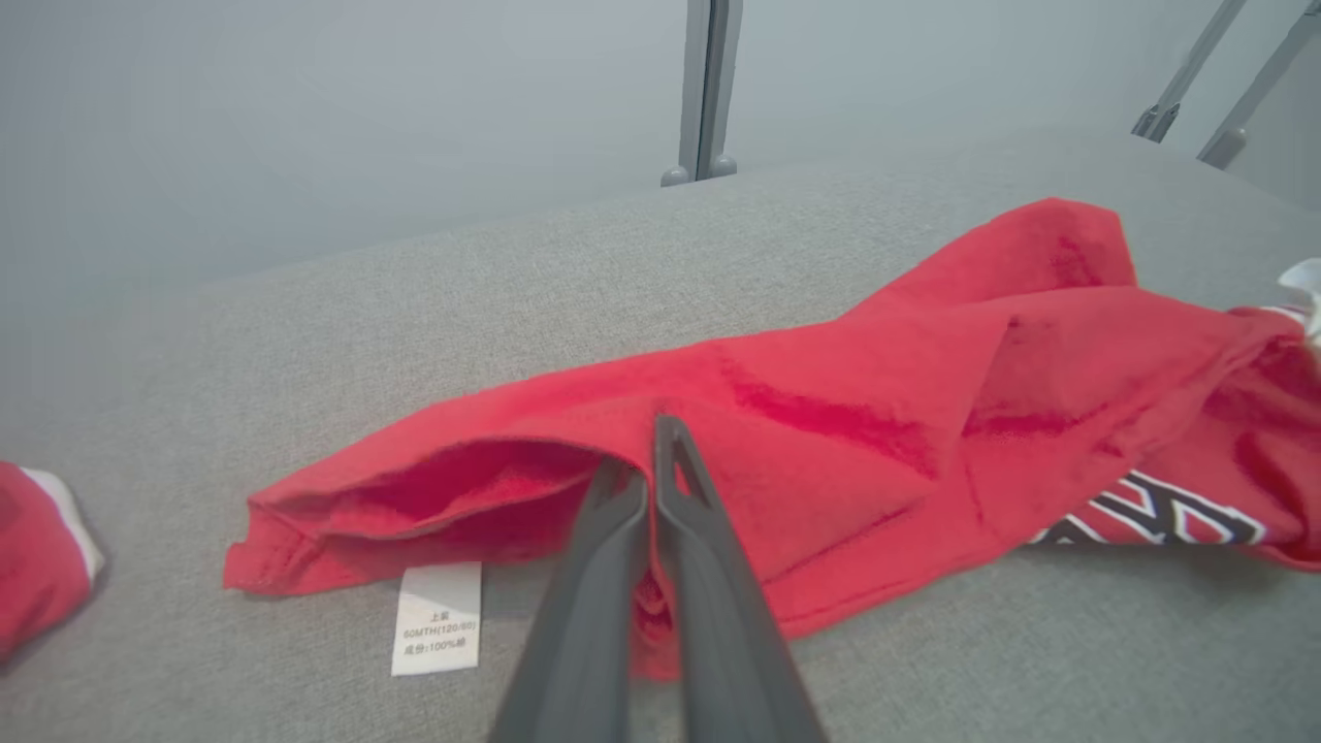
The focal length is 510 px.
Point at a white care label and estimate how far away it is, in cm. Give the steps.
Pixel: (439, 617)
Opposite edges: (435, 672), (438, 565)
Span in the image = √((438 − 435)² + (672 − 565)²) = 107 px
Real span ≈ 3.2 cm
Depth = focal length × real span / span in the image = 510 × 3.2 / 107 = 15.3 cm
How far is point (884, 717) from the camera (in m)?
0.146
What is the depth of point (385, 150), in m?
0.507
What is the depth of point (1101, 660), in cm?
15.6
